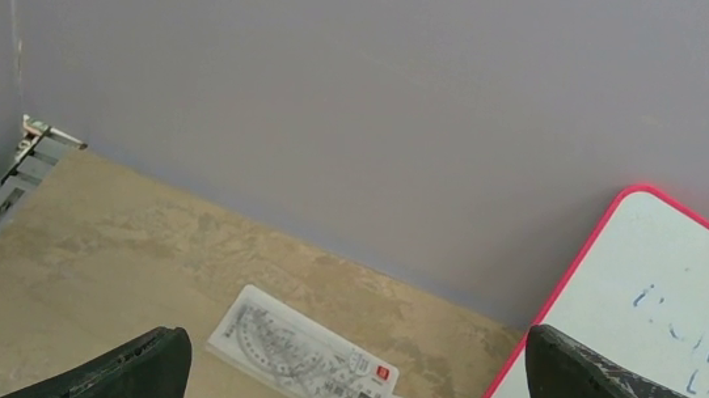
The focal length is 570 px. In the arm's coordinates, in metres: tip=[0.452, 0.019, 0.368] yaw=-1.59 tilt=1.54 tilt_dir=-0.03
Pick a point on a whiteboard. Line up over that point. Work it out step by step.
Whiteboard: at (687, 309)
Spot straight below the gripper: below the image
Error right in the image ≈ 0.364 m
Error up in the image ≈ 0.199 m
Image right, in the arm's axes = (cos(yaw), sin(yaw)) = (cos(-1.59), sin(-1.59)) = (-0.019, -1.000)
Image up, in the arm's axes = (-sin(yaw), cos(yaw)) = (1.000, -0.019)
Move = error right × image right + error up × image up = 0.364 × (-0.019, -1.000) + 0.199 × (1.000, -0.019) = (0.192, -0.368) m
New position = tip + move = (0.452, 0.019) + (0.192, -0.368) = (0.644, -0.349) m
Length of the move = √(0.192² + (-0.368)²) = 0.415 m
Lined up to begin with (within 0.02 m)? 0.415 ≥ 0.02, so no
